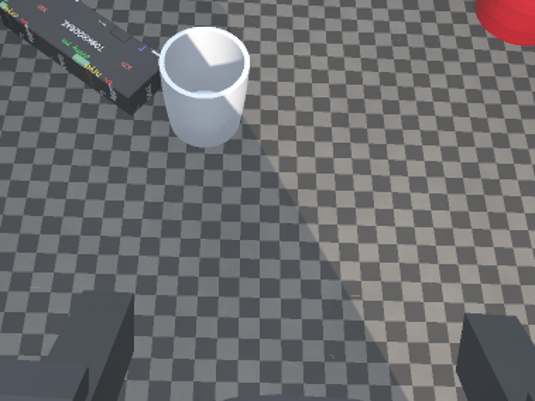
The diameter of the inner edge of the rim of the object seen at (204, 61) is 0.053 meters.
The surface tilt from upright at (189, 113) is 3°.
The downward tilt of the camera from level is 63°.
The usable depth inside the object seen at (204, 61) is 0.064 meters.
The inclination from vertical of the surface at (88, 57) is 89°.
